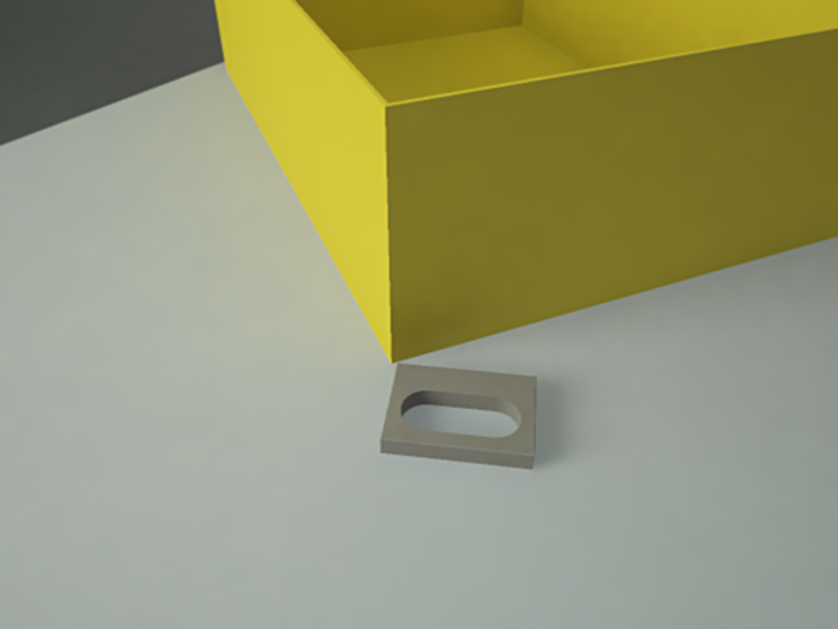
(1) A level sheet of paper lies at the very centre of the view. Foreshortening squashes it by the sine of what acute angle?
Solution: 40°
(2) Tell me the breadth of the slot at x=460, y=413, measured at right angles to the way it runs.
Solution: 23mm
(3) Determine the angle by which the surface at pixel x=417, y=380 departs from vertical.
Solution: 90°
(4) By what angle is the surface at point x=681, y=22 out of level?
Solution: 90°
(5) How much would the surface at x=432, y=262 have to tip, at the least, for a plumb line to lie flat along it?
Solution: 0°
